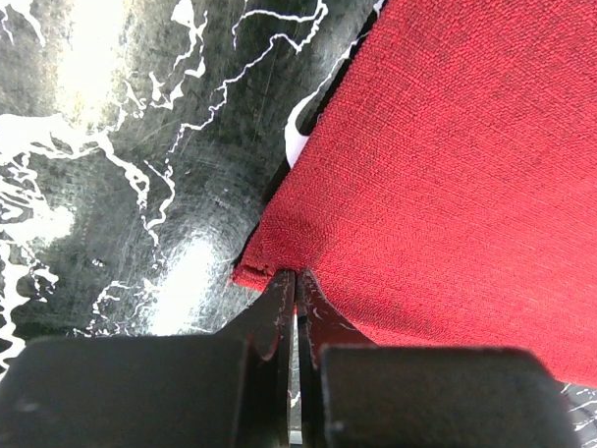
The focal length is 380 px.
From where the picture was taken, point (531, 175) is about 5.2 in away.
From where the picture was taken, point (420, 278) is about 6.3 in away.
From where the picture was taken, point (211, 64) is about 4.1 in away.
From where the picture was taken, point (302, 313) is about 3.9 in away.
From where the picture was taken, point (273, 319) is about 3.6 in away.
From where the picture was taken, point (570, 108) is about 4.6 in away.
